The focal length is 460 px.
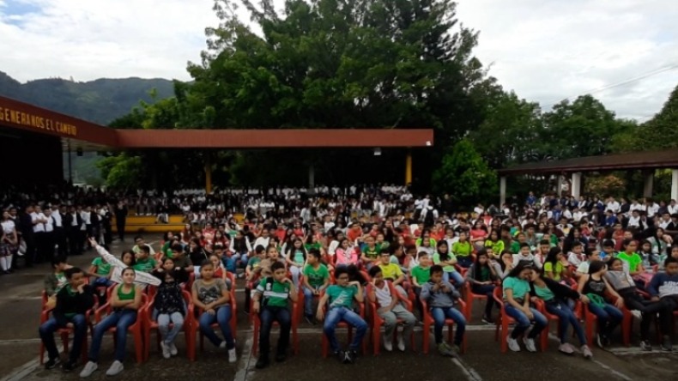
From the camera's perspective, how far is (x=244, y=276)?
30.4ft

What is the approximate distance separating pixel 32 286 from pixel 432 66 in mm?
21107

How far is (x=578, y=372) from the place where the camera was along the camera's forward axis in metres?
5.00

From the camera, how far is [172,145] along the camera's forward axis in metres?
18.6

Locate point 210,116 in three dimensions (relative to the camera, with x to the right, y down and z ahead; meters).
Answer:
(-6.71, -3.88, 23.86)

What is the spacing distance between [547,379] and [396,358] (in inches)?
64.4

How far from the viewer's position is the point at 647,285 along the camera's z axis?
627cm

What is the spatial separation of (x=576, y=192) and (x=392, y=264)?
1841 cm

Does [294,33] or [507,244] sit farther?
[294,33]

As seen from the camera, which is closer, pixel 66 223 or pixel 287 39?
pixel 66 223

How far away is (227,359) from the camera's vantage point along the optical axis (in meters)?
5.35

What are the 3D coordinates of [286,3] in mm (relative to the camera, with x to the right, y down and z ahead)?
(-3166, -11249, 27359)

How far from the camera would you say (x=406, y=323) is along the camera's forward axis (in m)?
5.60

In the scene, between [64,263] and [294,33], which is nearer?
[64,263]

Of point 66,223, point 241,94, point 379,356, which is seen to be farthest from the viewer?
point 241,94

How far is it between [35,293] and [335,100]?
17.3 m

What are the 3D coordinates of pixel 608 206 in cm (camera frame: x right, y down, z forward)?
(870, 51, 1470)

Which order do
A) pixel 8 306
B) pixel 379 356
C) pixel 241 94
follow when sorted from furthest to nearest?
pixel 241 94 > pixel 8 306 > pixel 379 356

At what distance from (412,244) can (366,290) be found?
190 centimetres

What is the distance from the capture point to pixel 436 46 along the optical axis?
27.5 meters

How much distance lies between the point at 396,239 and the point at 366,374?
153 inches

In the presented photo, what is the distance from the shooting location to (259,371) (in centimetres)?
505

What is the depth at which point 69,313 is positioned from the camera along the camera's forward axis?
518cm
